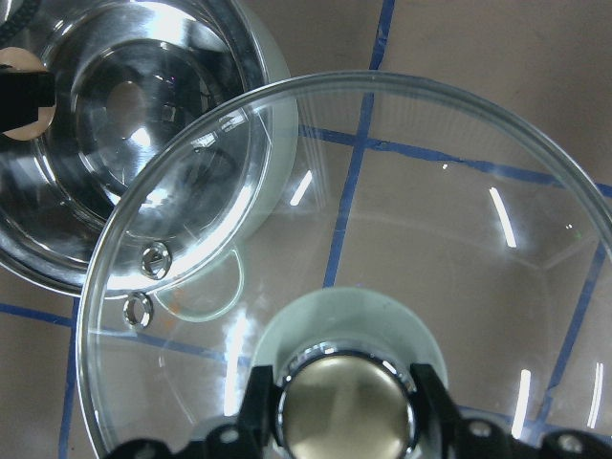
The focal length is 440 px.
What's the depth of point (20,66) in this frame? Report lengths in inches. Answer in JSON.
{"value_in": 12.2}
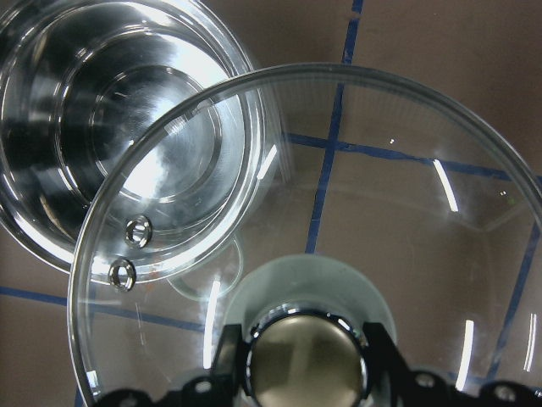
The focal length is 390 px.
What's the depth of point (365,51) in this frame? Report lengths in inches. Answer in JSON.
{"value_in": 15.7}
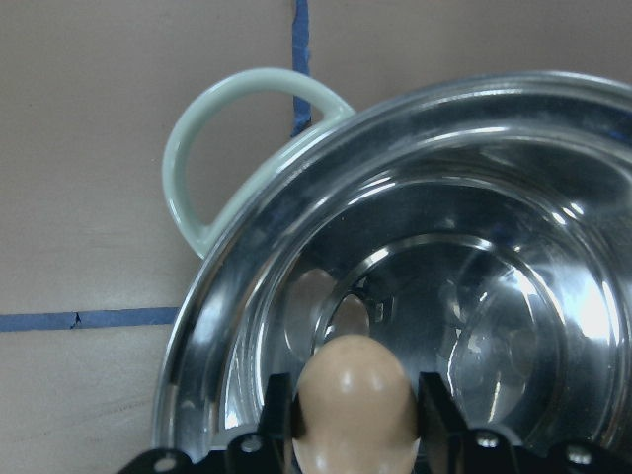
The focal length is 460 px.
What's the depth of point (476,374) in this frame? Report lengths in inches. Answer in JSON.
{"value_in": 9.3}
